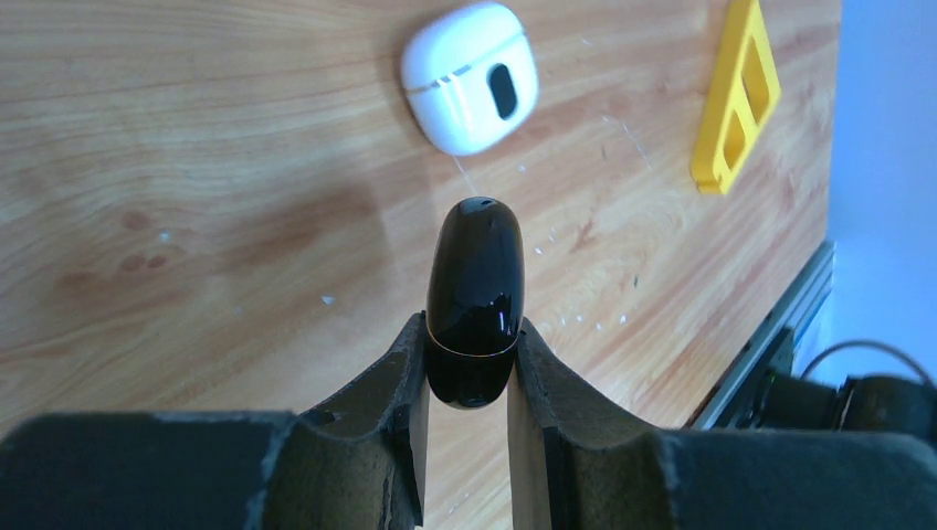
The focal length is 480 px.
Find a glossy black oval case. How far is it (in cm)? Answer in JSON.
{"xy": [475, 293], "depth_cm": 11.0}
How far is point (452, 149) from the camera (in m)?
0.169
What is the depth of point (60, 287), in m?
0.113
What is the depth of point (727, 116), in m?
0.319
